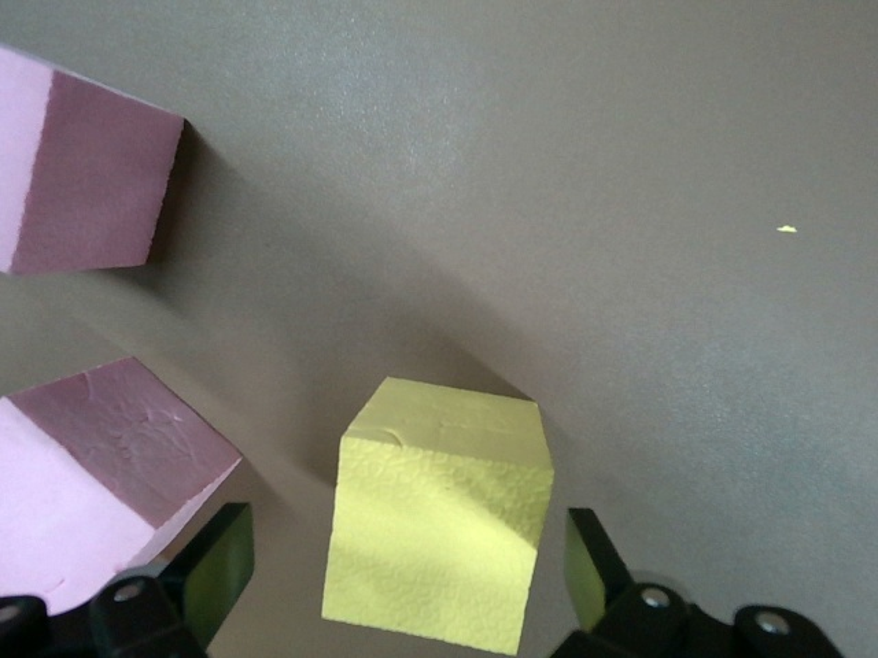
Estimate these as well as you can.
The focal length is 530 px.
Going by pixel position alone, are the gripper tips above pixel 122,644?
Yes.

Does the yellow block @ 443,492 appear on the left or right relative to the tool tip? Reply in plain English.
To reach the yellow block @ 443,492, the hand has to go right.

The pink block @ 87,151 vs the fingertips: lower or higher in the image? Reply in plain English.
The pink block @ 87,151 is higher in the image.

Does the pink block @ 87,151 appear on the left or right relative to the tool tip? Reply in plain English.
To reach the pink block @ 87,151, the hand has to go left.

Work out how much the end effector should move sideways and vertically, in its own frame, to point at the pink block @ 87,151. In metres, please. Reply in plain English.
In gripper coordinates, pointing the fingers straight at the pink block @ 87,151 calls for a shift of 0.098 metres left and 0.118 metres up.

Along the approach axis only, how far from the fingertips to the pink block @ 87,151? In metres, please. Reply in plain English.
In the pointing direction, the distance still to close between the jaws and the pink block @ 87,151 is 0.006 metres.

